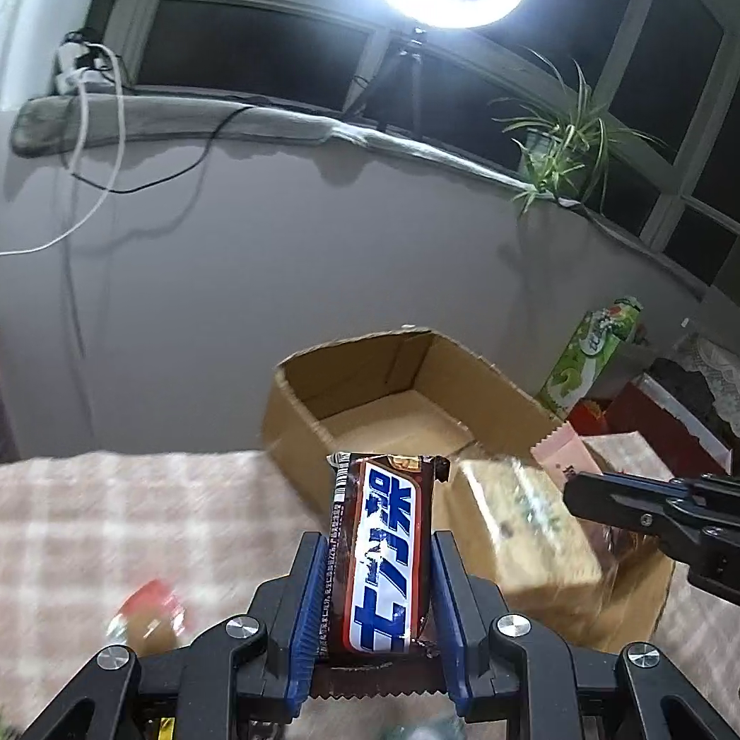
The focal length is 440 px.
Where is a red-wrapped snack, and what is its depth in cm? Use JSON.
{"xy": [376, 602], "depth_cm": 9.8}
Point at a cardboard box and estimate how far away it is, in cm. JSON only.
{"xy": [411, 391], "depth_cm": 37.6}
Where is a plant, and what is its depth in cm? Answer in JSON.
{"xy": [576, 136], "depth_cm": 52.6}
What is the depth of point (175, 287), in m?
0.54
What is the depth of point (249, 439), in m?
0.78
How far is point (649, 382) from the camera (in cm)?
84.5
